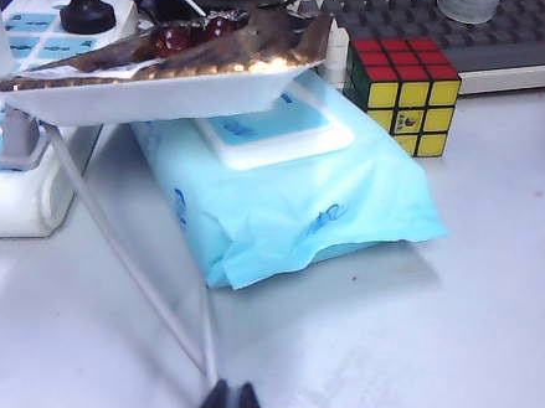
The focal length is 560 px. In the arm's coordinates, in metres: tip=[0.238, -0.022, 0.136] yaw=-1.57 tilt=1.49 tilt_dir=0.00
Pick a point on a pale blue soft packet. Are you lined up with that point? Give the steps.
Pale blue soft packet: pixel (303, 199)
Where the gripper would land if lowered vertically: below the image
Error right in the image ≈ 0.014 m
Error up in the image ≈ 0.139 m
Image right, in the arm's axes = (cos(yaw), sin(yaw)) = (cos(-1.57), sin(-1.57)) = (0.001, -1.000)
Image up, in the arm's axes = (-sin(yaw), cos(yaw)) = (1.000, 0.001)
Move = error right * image right + error up * image up = 0.014 * (0.001, -1.000) + 0.139 * (1.000, 0.001) = (0.139, -0.014) m
Target = tip + move = (0.238, -0.022) + (0.139, -0.014) = (0.377, -0.036) m
Length of the move = sqrt(0.139^2 + (-0.014)^2) = 0.140 m
Lined up (within 0.02 m)? 0.140 >= 0.02, so no
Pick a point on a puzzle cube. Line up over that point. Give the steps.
Puzzle cube: pixel (405, 93)
Where the gripper would land if lowered vertically: below the image
Error right in the image ≈ 0.074 m
Error up in the image ≈ 0.239 m
Image right, in the arm's axes = (cos(yaw), sin(yaw)) = (cos(-1.57), sin(-1.57)) = (0.001, -1.000)
Image up, in the arm's axes = (-sin(yaw), cos(yaw)) = (1.000, 0.001)
Move = error right * image right + error up * image up = 0.074 * (0.001, -1.000) + 0.239 * (1.000, 0.001) = (0.239, -0.074) m
Target = tip + move = (0.238, -0.022) + (0.239, -0.074) = (0.477, -0.096) m
Length of the move = sqrt(0.239^2 + (-0.074)^2) = 0.250 m
Lined up before the move (within 0.02 m)? 0.250 >= 0.02, so no
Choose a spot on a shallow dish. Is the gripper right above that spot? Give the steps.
Shallow dish: pixel (180, 73)
Where the gripper would land if lowered vertically: below the image
Error right in the image ≈ -0.033 m
Error up in the image ≈ 0.133 m
Image right, in the arm's axes = (cos(yaw), sin(yaw)) = (cos(-1.57), sin(-1.57)) = (0.001, -1.000)
Image up, in the arm's axes = (-sin(yaw), cos(yaw)) = (1.000, 0.001)
Move = error right * image right + error up * image up = -0.033 * (0.001, -1.000) + 0.133 * (1.000, 0.001) = (0.133, 0.033) m
Target = tip + move = (0.238, -0.022) + (0.133, 0.033) = (0.371, 0.011) m
Length of the move = sqrt(0.133^2 + 0.033^2) = 0.137 m
Lined up (within 0.02 m)? 0.137 >= 0.02, so no
